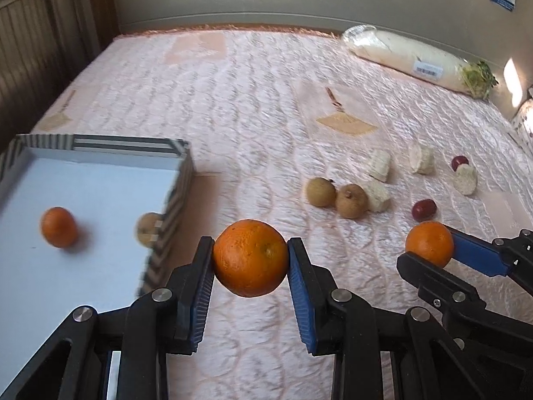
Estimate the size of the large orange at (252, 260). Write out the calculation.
Actual size ≈ 3.2 cm
Edge pixels: (222, 232), (278, 284)
Size in the image = √((278 − 222)² + (284 − 232)²) = 76 px
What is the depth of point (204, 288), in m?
0.093
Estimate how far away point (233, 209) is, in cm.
21.3
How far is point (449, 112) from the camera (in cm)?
33.5
